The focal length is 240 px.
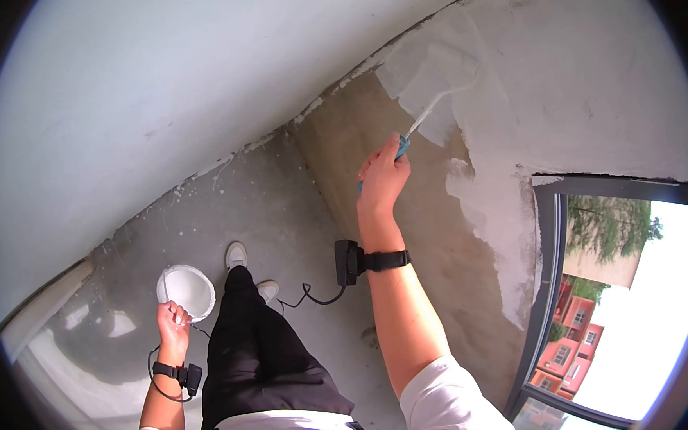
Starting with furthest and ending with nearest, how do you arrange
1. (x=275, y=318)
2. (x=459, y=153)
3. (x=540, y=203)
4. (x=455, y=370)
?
1. (x=275, y=318)
2. (x=459, y=153)
3. (x=540, y=203)
4. (x=455, y=370)

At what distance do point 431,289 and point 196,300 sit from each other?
774mm

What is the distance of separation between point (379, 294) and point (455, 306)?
541 millimetres

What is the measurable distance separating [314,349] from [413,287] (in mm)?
1211

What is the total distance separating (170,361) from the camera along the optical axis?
312 millimetres

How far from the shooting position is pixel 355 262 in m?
0.34

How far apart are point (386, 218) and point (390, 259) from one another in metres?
0.06

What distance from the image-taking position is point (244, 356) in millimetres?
560

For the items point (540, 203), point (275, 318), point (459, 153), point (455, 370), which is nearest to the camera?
point (455, 370)

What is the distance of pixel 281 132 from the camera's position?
1.05 meters

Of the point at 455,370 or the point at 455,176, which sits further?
the point at 455,176

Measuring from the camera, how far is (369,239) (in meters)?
0.34

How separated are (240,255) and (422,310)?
0.90 metres

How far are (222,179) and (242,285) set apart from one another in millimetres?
474

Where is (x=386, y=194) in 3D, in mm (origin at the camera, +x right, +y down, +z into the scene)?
(60, -29, 335)

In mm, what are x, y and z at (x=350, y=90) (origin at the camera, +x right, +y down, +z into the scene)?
(17, -338, 590)

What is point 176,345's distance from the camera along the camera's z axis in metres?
0.35

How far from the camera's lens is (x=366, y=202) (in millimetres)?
339

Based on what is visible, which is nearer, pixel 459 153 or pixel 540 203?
pixel 540 203

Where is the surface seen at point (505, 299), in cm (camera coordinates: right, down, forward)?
(41.6, 22.2, 49.0)

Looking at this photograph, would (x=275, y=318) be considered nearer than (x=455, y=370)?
No

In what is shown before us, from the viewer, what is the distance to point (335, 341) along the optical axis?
4.205 ft

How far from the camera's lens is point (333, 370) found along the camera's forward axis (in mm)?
1312
